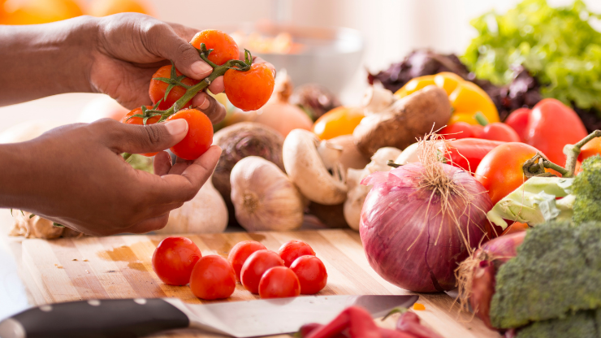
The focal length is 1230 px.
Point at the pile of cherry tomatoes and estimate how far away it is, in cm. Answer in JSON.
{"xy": [241, 268], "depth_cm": 97.5}
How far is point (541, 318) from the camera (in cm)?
83.7
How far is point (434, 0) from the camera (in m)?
1.801
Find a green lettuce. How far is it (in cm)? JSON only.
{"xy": [554, 54], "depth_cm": 130.7}
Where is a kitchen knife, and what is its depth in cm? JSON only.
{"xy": [183, 316], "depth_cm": 85.2}
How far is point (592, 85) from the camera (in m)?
1.259
